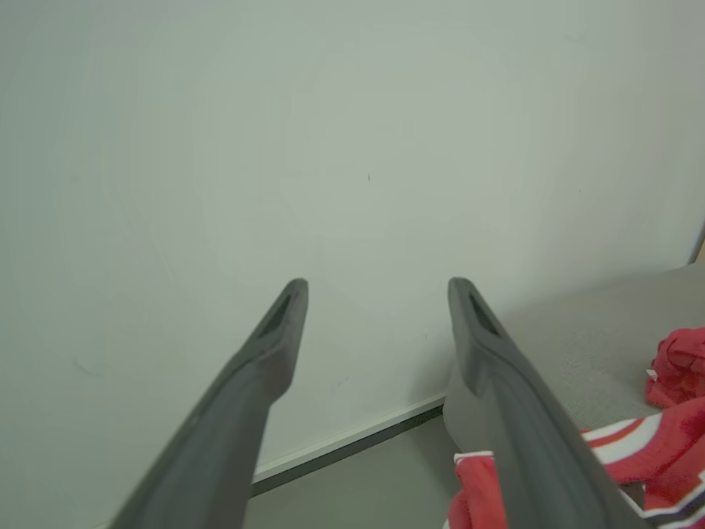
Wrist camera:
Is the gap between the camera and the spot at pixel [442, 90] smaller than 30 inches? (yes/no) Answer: Yes
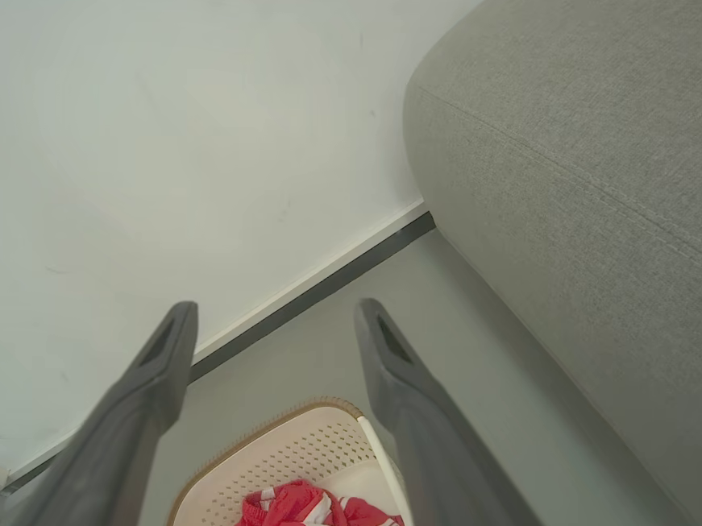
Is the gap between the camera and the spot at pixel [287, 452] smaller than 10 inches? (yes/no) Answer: No
